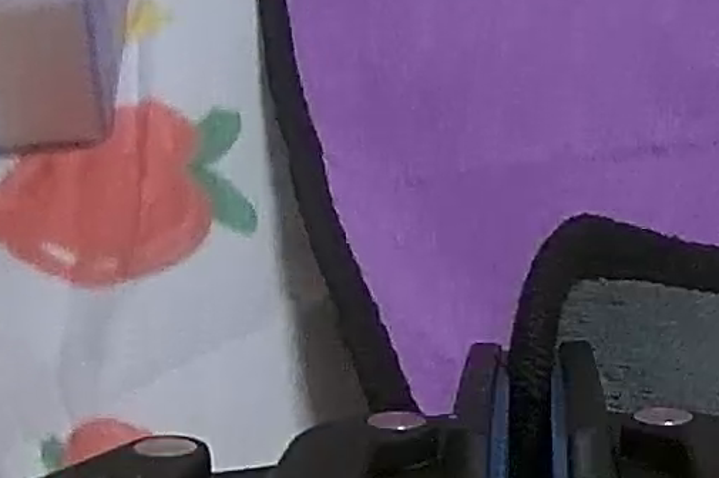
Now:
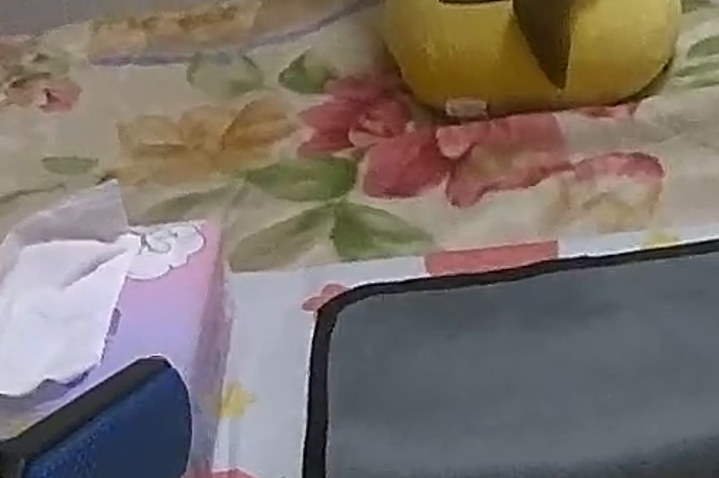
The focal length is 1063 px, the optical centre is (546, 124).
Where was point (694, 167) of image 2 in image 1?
out of view
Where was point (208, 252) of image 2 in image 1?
out of view
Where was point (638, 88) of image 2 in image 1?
out of view
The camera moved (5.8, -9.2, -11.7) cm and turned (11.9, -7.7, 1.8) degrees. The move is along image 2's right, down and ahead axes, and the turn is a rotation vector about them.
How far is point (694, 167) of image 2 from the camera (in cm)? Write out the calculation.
Same point in image 1: out of view, so can't triangulate
Depth by eye ≈ 73.6 cm
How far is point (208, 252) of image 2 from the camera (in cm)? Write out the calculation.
Same point in image 1: out of view, so can't triangulate
Depth by eye ≈ 51.3 cm
